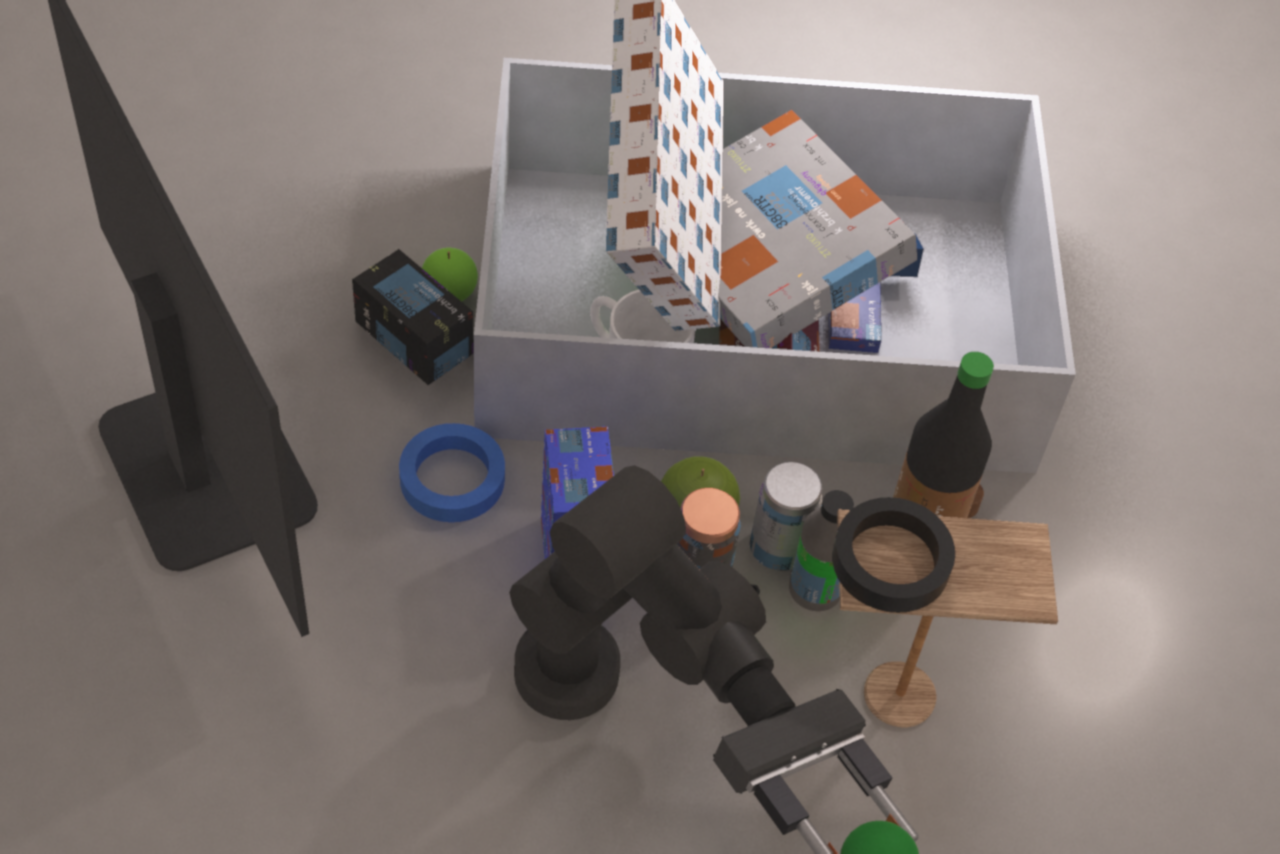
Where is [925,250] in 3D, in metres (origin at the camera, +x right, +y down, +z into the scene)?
(0.332, -0.205, 2.228)

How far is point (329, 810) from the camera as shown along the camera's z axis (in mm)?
1763

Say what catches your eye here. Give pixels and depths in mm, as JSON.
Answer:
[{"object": "box", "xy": [798, 233], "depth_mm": 2032}]

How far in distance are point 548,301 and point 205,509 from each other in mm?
453

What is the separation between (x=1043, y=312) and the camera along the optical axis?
2032 millimetres

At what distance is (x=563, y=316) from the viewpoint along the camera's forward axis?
213.2cm

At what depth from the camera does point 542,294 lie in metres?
2.149

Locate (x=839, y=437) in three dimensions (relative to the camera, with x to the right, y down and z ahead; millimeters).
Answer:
(209, 11, 2009)

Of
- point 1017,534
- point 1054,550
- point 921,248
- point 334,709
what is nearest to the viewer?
point 1017,534

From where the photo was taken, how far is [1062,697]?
1.886 metres

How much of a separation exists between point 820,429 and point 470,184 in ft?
1.776

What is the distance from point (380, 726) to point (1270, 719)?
0.869m

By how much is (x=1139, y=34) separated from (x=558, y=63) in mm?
824

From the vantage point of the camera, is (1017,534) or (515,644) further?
(515,644)

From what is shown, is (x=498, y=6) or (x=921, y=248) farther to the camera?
(x=498, y=6)

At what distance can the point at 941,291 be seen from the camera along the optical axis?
86.28 inches

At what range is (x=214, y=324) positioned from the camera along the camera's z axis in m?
1.582

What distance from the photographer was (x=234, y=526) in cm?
193.0
